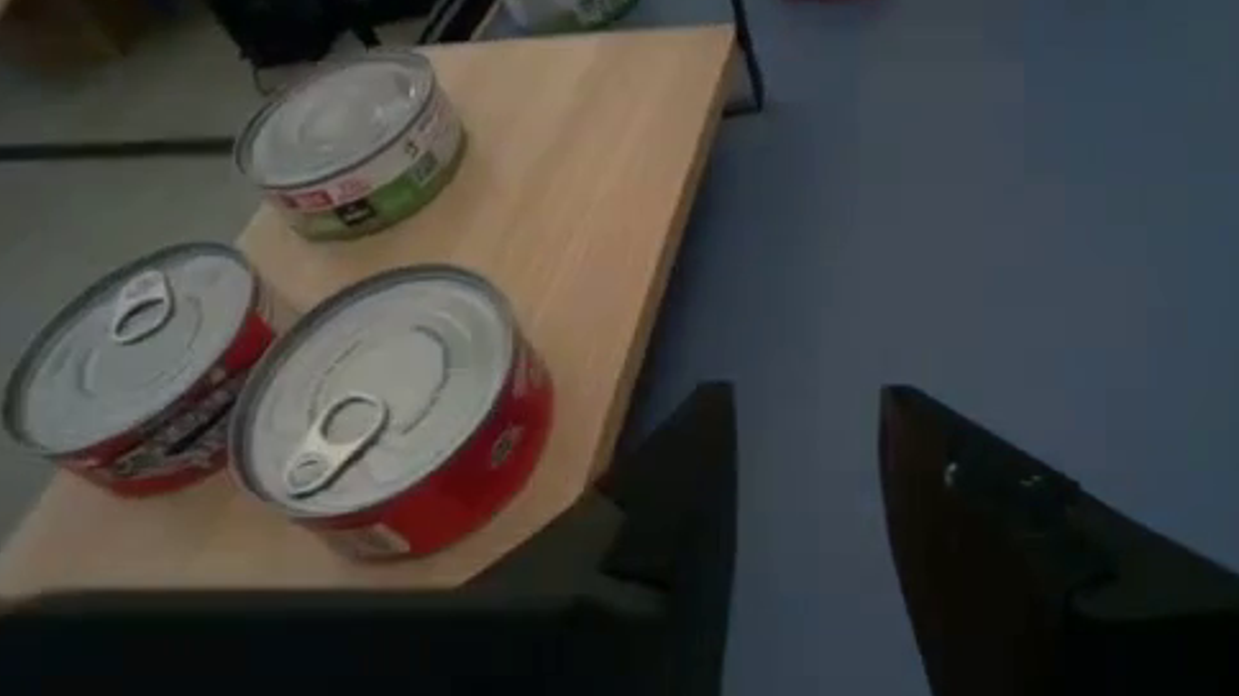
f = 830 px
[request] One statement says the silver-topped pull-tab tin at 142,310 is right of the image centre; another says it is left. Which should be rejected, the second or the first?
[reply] the first
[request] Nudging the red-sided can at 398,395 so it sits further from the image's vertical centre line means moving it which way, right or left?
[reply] left
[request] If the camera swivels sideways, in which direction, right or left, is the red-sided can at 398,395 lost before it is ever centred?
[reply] right
